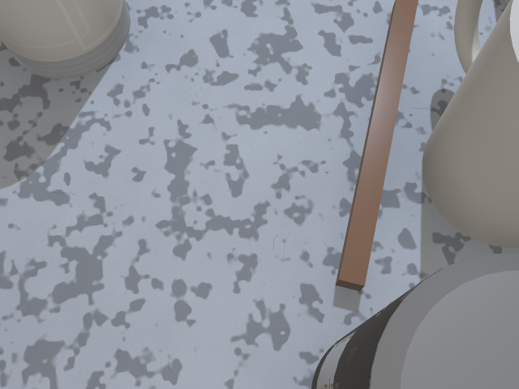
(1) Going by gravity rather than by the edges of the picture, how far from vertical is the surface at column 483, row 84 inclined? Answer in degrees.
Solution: 1°.
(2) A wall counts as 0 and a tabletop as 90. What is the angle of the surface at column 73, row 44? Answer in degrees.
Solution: 0°.
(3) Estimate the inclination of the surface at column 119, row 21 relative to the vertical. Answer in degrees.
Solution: 1°.
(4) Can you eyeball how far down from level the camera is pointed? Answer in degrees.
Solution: 70°.
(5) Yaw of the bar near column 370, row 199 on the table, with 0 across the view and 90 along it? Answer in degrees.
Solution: 76°.
